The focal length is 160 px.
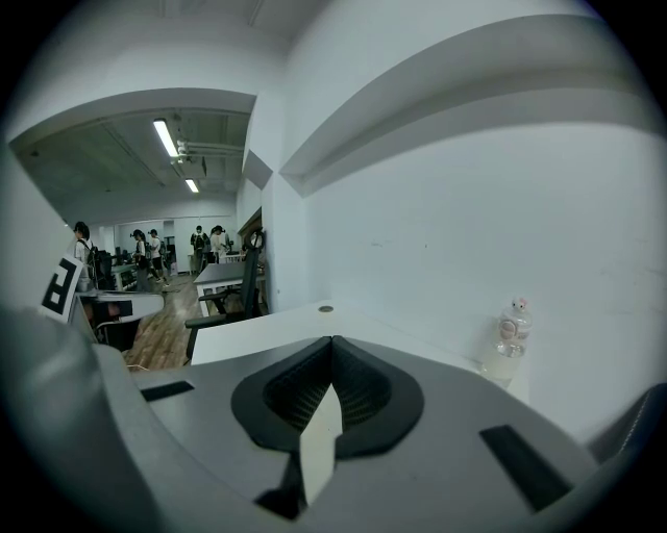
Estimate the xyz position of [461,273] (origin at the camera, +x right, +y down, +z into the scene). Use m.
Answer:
(0.294, 0.027, 0.306)

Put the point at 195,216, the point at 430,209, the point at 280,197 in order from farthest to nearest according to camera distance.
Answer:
the point at 195,216
the point at 280,197
the point at 430,209

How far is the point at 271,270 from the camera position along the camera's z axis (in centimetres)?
96.4

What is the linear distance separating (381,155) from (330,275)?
0.534m

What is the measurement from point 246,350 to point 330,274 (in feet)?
1.553

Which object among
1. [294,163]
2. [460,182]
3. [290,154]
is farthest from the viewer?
[294,163]

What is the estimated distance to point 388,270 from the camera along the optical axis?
18.88 inches

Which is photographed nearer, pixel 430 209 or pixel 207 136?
pixel 430 209

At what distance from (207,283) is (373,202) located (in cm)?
143.1

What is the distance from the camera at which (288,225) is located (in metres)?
0.883

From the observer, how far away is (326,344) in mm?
95

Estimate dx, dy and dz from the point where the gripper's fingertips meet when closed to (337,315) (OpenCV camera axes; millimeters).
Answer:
(20, 161, 494)

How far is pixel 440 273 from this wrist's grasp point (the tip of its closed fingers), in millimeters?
365

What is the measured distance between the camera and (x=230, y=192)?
4.264 m

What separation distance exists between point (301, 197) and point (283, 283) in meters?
0.531

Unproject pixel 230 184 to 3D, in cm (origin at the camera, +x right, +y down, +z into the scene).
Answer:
(-303.7, -227.3, 388.8)

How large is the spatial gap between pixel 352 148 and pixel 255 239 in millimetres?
785

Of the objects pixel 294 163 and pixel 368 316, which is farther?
pixel 294 163

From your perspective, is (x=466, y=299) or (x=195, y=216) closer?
(x=466, y=299)

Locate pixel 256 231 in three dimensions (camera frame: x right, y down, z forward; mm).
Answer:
(-501, -196, 956)

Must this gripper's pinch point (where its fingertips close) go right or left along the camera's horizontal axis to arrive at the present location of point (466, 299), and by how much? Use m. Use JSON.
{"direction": "right", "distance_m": 0.315}

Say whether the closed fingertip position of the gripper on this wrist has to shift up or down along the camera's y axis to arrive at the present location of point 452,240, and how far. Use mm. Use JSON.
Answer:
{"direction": "up", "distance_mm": 101}

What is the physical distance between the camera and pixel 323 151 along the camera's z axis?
2.005 feet

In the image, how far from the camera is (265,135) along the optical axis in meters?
0.729

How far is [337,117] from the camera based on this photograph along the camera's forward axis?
0.394 meters

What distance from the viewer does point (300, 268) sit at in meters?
0.952

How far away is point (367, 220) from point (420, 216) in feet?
0.620
